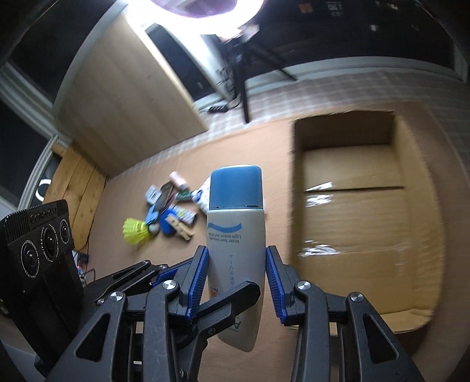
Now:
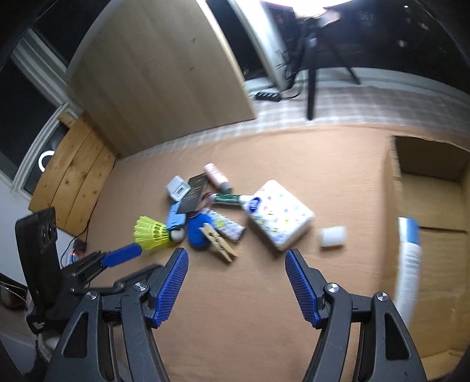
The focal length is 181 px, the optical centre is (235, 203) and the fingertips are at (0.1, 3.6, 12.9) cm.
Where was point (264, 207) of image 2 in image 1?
[204, 195]
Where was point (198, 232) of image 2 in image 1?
[166, 222]
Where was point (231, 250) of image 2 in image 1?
[189, 231]
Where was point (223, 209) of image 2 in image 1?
[183, 204]
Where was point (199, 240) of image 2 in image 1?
[168, 228]
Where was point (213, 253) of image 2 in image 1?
[178, 236]
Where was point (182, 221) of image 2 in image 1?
[155, 216]
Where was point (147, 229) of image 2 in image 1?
[132, 227]
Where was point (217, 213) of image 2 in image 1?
[179, 207]
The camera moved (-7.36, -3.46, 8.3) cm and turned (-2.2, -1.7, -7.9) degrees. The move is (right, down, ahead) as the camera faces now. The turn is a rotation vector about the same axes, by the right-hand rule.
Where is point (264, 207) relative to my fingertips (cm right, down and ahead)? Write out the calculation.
Match in image 1: (204, 195)
Lens distortion: small
With the camera's turn undone = (204, 195) rotated by (2.2, 1.7, 7.9) degrees = (211, 184)
Shift in x = 211 - 264 = -53 px
Pixels from centre = 211 - 235 = -24 px
Depth = (focal length * move right - pixels from centre * move ahead) / shift = (181 * (-7.36) - (-24) * 8.3) / (-53) = (-1332.16 - (-199.2)) / (-53) = -1132.96 / (-53) = 21.4 cm
Right of the camera = (x - centre x) * depth / focal length = (264 - 235) * 21.4 / 181 = 3.4 cm
Down from the camera = (y - centre y) * depth / focal length = (207 - 203) * 21.4 / 181 = 0.5 cm
From the fingertips = (right, down, depth) - fingertips = (3.4, 0.5, 21.4) - (0.1, 3.6, 12.9) = (3.3, -3.1, 8.5) cm
Would the fingertips close on that exact spot? no
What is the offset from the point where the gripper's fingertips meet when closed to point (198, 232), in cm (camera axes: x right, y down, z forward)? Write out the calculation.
Match in image 1: (166, 222)
Lens distortion: too large to triangulate
Estimated depth ≈ 25.7 cm
Right of the camera ≈ -5.3 cm
Down from the camera ≈ 4.3 cm
From the fingertips = (right, down, depth) - fingertips = (-5.3, 4.3, 25.7) - (0.1, 3.6, 12.9) = (-5.4, 0.7, 12.8) cm
Would the fingertips close on that exact spot? no
